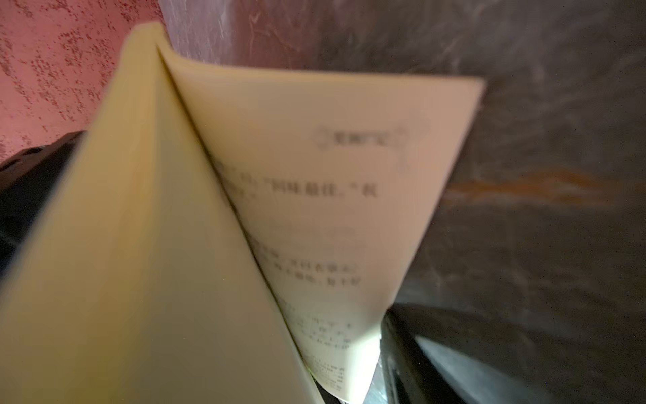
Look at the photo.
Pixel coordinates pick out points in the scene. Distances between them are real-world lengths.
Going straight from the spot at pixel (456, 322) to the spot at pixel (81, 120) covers 19 inches.
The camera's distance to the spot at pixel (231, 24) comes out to 5 inches.
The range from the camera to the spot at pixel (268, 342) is 3 inches.
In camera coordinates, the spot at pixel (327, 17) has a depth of 3 inches.
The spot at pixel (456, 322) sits 3 inches from the camera.
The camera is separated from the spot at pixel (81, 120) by 13 inches.
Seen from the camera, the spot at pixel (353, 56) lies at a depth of 3 inches.
